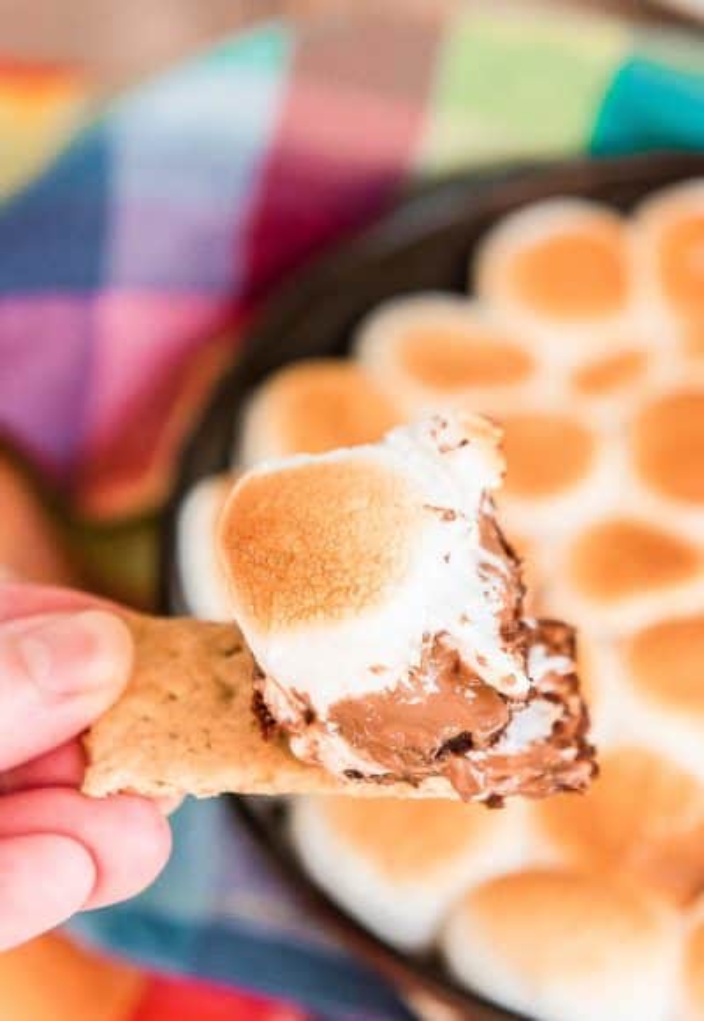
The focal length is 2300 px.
[INFO] the graham cracker at (x=203, y=724) observed depth: 11.8 inches
